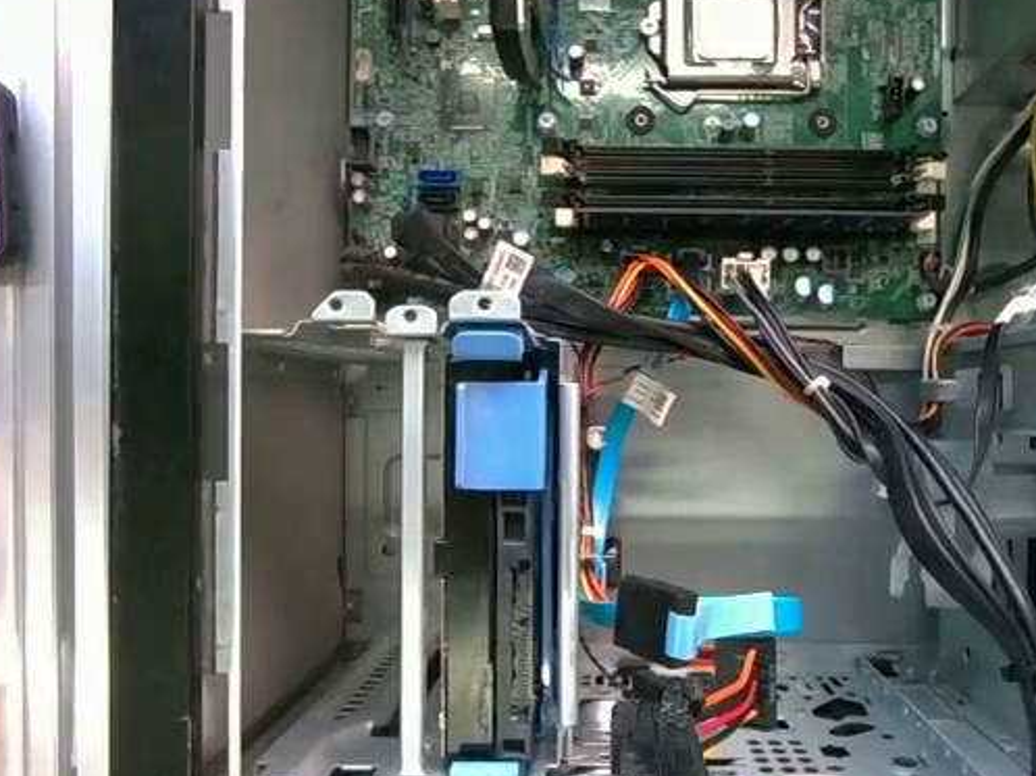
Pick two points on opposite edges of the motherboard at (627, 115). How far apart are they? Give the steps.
True size ~ 24.3 cm
Opposite edges: (352, 115), (941, 115)
Size in pixels = 941 - 352 = 589 px
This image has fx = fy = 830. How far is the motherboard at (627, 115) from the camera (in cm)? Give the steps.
Depth = focal length * true size / size in pixels = 830 * 24.3 / 589 = 34.2 cm
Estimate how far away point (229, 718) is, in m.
0.189
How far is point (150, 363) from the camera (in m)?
0.182
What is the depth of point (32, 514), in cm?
35.7
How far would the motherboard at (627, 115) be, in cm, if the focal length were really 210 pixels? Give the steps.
Depth = focal length * true size / size in pixels = 210 * 24.3 / 589 = 8.7 cm
